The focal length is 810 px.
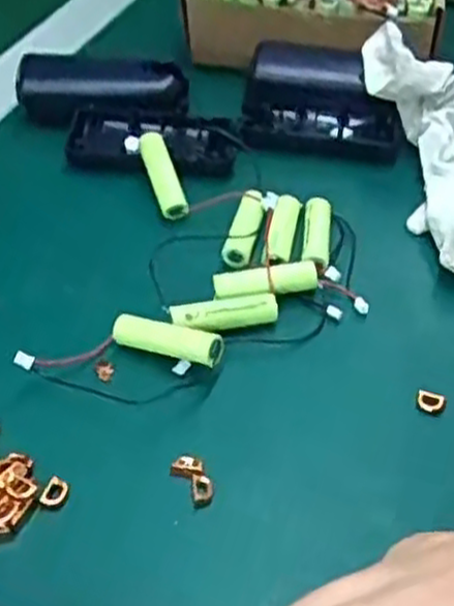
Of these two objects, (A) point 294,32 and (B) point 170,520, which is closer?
(B) point 170,520

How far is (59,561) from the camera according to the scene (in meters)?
0.30

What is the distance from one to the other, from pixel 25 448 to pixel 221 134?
0.763 ft

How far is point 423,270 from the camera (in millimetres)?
428

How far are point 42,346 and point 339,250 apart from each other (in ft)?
0.53

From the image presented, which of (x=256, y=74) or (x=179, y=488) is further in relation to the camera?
(x=256, y=74)

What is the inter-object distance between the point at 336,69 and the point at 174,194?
5.60 inches

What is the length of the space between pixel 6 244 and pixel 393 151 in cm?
22.5

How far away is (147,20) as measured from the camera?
0.58m

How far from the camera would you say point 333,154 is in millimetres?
490

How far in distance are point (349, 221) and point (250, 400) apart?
0.14m

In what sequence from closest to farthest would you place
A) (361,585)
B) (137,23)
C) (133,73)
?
1. (361,585)
2. (133,73)
3. (137,23)

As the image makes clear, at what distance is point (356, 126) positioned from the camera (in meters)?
0.52

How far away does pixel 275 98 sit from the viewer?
20.87 inches

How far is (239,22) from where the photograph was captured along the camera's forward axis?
1.809 ft

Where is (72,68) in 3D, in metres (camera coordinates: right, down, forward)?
(-0.093, -0.143, 0.530)

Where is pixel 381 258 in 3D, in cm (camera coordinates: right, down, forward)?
(8.3, -2.4, 43.5)

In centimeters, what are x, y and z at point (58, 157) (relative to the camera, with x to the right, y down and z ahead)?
(-9.6, -8.2, 49.2)

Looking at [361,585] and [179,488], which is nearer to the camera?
[361,585]

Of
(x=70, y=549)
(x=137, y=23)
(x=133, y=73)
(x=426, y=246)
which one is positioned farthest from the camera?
(x=137, y=23)

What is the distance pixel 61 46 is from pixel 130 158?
370mm

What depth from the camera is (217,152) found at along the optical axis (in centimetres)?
49.2

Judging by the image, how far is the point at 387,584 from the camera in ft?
0.66
